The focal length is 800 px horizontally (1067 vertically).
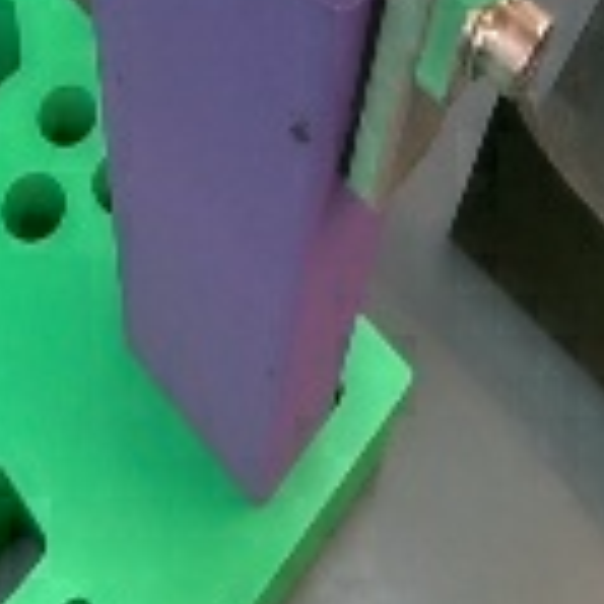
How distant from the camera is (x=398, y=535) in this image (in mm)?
289

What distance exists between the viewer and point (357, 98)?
0.408 ft

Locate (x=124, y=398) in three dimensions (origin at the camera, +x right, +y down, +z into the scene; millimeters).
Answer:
(-55, 22, 242)

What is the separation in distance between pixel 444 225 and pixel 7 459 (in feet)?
0.625

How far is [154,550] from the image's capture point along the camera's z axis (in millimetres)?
227

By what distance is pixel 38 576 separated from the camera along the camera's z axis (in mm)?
221

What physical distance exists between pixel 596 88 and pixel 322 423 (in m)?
0.190

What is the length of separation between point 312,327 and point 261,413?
2.9 cm

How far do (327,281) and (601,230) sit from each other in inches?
5.87

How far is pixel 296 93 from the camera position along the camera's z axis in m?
0.121

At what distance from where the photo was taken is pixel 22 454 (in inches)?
9.15

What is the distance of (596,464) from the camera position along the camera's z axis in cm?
30.8

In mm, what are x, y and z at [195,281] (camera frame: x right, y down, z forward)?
(-25, -4, 183)

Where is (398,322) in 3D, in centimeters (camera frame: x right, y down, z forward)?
(3.6, 0.5, 32.0)

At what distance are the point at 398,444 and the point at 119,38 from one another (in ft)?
0.602

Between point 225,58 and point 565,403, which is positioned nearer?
point 225,58

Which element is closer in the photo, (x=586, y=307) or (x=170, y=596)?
(x=170, y=596)

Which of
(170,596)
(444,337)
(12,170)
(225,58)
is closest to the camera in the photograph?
(225,58)

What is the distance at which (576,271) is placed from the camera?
0.975 feet

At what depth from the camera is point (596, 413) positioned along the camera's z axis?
315 millimetres

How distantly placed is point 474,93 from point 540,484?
0.136 meters

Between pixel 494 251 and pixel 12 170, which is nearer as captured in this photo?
pixel 12 170

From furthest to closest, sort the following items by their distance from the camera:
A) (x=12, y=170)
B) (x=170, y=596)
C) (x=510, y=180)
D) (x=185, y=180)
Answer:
(x=510, y=180) → (x=12, y=170) → (x=170, y=596) → (x=185, y=180)
